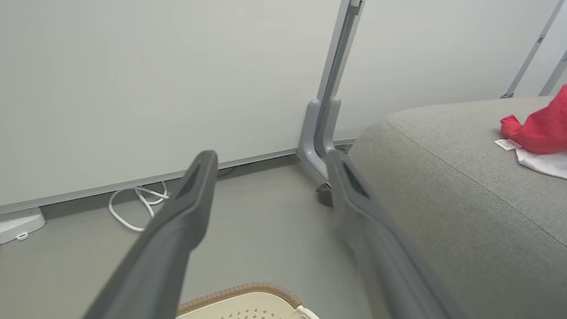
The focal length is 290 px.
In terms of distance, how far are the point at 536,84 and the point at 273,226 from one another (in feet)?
4.508

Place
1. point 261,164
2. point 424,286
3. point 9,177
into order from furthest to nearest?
point 261,164, point 9,177, point 424,286

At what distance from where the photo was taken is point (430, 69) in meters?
0.968

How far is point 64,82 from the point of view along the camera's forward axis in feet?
1.555

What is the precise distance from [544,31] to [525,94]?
0.918 feet

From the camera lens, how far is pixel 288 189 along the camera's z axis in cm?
83.9

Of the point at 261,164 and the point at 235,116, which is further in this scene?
the point at 261,164

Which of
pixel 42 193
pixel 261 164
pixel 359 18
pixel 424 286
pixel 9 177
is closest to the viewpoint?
pixel 424 286

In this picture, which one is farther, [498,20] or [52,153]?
[498,20]

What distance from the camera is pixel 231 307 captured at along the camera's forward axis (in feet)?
1.378

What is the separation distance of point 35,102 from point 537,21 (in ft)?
5.465

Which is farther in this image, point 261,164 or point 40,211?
point 261,164

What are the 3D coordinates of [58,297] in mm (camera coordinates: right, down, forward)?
(-394, 243, 506)

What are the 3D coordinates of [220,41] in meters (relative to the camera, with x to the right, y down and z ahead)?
(-0.127, -0.239, 0.567)

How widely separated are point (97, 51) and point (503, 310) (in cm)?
71.0

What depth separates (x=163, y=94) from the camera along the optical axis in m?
0.574

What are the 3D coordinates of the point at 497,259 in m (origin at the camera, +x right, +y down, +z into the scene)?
(0.271, 0.127, 0.368)

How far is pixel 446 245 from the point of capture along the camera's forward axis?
1.388ft

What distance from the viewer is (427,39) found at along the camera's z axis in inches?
34.21

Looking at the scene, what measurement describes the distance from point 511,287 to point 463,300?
74mm

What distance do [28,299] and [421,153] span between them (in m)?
0.712

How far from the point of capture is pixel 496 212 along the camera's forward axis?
37.7 centimetres

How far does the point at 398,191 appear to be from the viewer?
0.487 m
